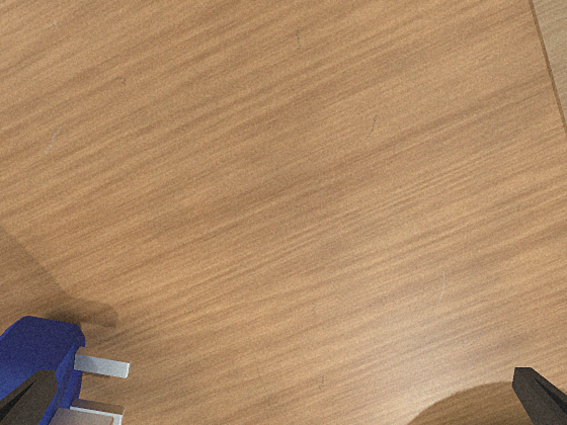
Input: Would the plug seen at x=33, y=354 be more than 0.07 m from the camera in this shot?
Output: Yes.
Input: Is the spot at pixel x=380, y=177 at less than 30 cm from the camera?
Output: Yes.
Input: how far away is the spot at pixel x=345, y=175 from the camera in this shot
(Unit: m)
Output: 0.155 m.
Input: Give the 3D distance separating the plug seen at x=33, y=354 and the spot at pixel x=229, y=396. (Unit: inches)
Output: 2.8 in.
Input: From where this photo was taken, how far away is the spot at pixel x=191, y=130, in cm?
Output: 14.9 cm.
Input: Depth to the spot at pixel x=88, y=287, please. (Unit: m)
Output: 0.168 m.
